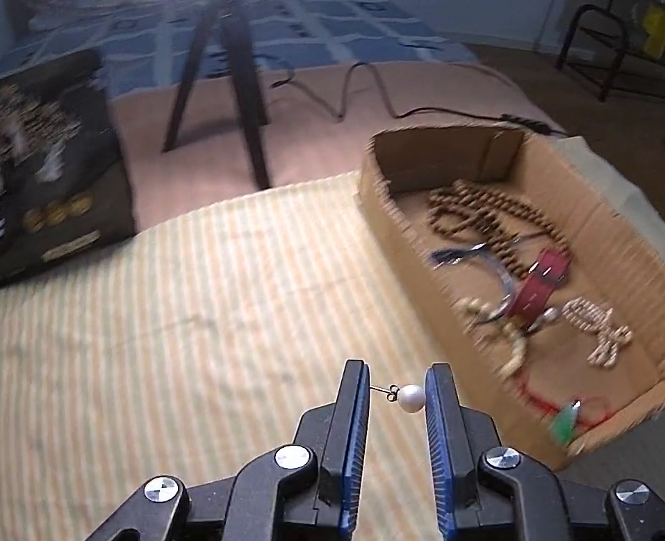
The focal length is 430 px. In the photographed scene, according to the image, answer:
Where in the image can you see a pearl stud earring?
(408,396)

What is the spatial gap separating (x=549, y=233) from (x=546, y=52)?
2.058 m

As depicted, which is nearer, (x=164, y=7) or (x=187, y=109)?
(x=187, y=109)

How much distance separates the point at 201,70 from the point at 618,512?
0.661m

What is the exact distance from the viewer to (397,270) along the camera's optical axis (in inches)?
11.68

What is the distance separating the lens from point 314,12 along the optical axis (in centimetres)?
81.6

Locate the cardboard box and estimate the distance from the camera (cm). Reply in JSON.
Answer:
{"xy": [664, 370], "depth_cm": 24.3}

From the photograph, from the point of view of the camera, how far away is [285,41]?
2.187 ft

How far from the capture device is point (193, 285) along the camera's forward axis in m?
0.289

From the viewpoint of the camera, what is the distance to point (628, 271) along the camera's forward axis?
0.275 metres

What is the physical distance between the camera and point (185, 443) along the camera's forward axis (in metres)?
0.216

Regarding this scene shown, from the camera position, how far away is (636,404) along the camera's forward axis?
0.220m

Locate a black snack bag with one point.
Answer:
(4, 196)

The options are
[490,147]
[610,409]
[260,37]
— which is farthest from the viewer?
[260,37]

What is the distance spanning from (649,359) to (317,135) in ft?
1.237

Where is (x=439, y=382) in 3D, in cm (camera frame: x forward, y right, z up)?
(10.9, 2.8, -3.0)

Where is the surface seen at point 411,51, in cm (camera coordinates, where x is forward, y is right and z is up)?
(67.1, 12.7, 38.4)

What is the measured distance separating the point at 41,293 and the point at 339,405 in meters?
0.285

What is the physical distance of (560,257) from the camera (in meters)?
0.246

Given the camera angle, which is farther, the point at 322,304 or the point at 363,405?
the point at 322,304
